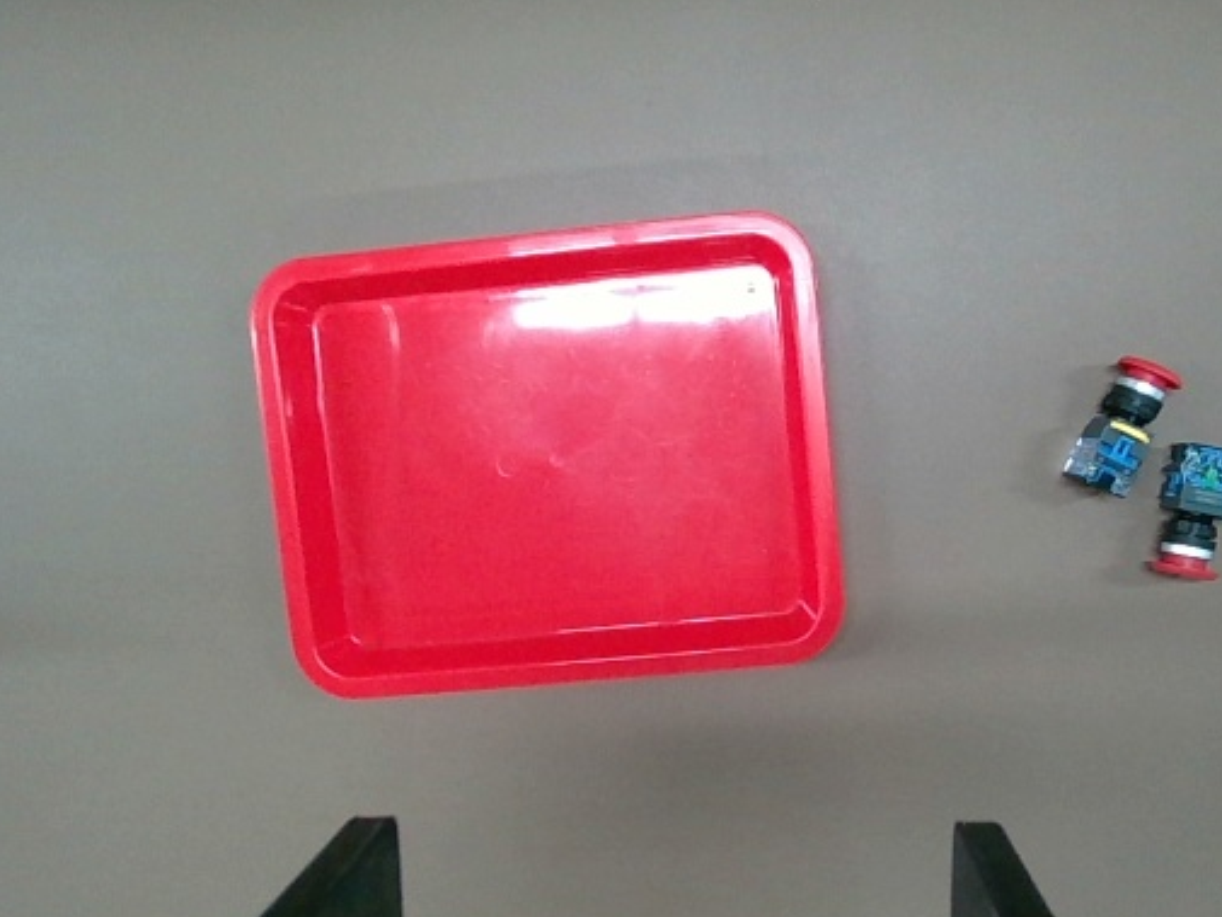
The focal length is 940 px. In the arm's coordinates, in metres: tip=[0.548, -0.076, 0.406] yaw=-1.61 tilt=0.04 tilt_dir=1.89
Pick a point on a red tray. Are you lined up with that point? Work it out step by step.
Red tray: pixel (550, 463)
Where the gripper would land: (751, 518)
Error right in the image ≈ -0.123 m
Error up in the image ≈ 0.035 m
Image right, in the arm's axes = (cos(yaw), sin(yaw)) = (cos(-1.61), sin(-1.61)) = (-0.039, -0.999)
Image up, in the arm's axes = (-sin(yaw), cos(yaw)) = (0.999, -0.039)
Move = error right * image right + error up * image up = -0.123 * (-0.039, -0.999) + 0.035 * (0.999, -0.039) = (0.040, 0.122) m
Target = tip + move = (0.548, -0.076) + (0.040, 0.122) = (0.588, 0.046) m
Length of the move = sqrt(0.040^2 + 0.122^2) = 0.128 m
Lined up (within 0.02 m)? 0.128 >= 0.02, so no
